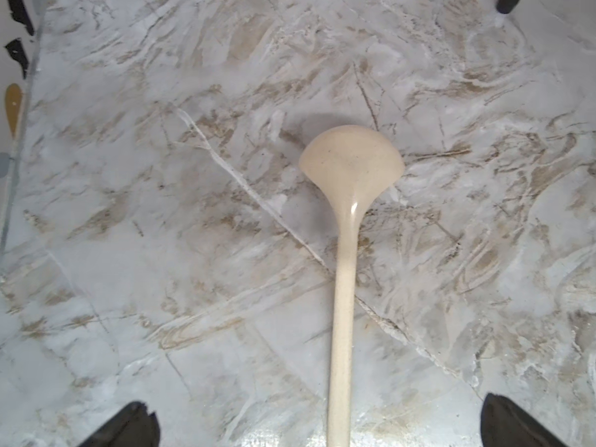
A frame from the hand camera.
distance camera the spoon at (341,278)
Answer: About 265 millimeters.
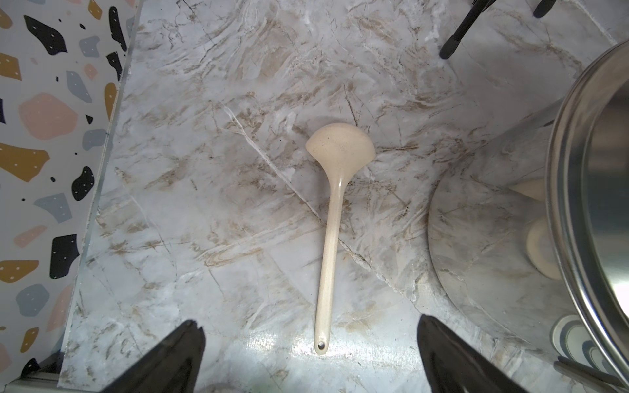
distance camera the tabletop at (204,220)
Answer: About 293 millimeters.
